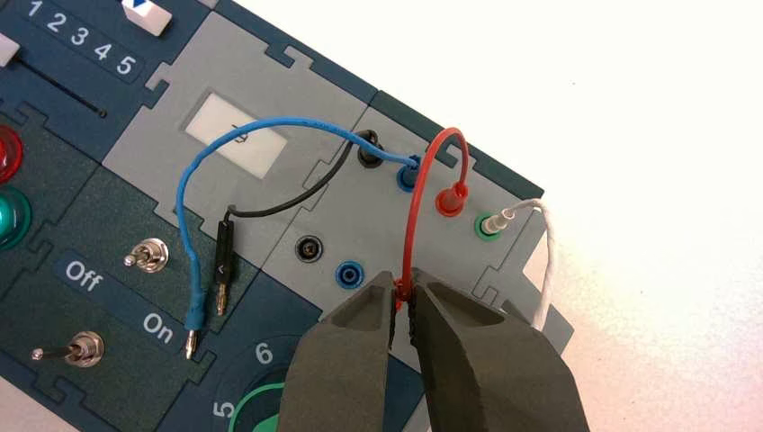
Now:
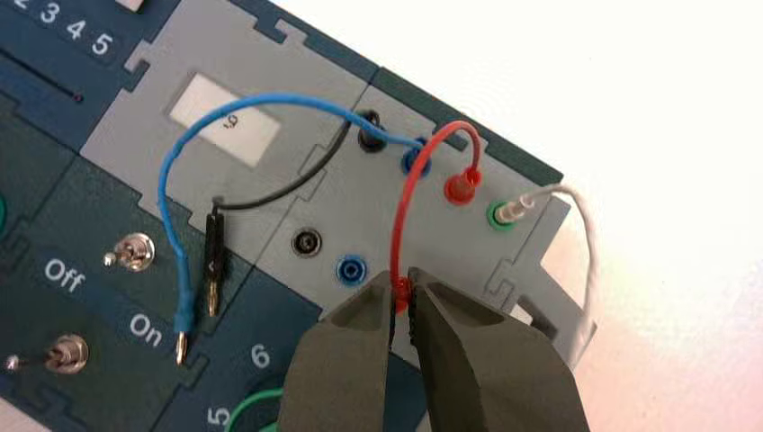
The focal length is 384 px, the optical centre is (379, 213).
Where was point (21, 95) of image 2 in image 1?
[50, 110]
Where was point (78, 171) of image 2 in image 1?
[100, 180]
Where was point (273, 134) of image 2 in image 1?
[281, 150]
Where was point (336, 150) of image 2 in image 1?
[339, 167]
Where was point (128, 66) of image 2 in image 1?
[149, 85]
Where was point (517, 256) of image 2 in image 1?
[502, 264]
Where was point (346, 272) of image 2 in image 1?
[345, 276]
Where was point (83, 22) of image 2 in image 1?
[109, 45]
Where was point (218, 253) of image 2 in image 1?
[227, 257]
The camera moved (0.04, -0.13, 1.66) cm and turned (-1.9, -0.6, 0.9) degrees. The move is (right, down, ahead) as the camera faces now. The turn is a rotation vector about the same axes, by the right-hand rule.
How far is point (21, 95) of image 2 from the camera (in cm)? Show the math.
Match in image 1: (50, 110)
Lens distortion: small
Corrected for the turn = (50, 110) rotated by (1.9, 0.6, -0.9) degrees = (52, 102)
Disparity in x = 52 - 21 = 31 px
Pixels from centre = 52 - 379 = -327 px
Depth = (focal length * move right - pixels from centre * move ahead) / disparity = (384 * 0.04 - (-327) * 1.66) / 31 = (15.36 - (-542.82)) / 31 = 558.18 / 31 = 18.0 cm
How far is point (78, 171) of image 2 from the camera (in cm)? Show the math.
Match in image 1: (100, 180)
Lens distortion: small
Corrected for the turn = (100, 180) rotated by (1.9, 0.6, -0.9) degrees = (105, 172)
Disparity in x = 105 - 78 = 27 px
Pixels from centre = 105 - 379 = -274 px
Depth = (focal length * move right - pixels from centre * move ahead) / disparity = (384 * 0.04 - (-274) * 1.66) / 27 = (15.36 - (-454.84)) / 27 = 470.2 / 27 = 17.4 cm
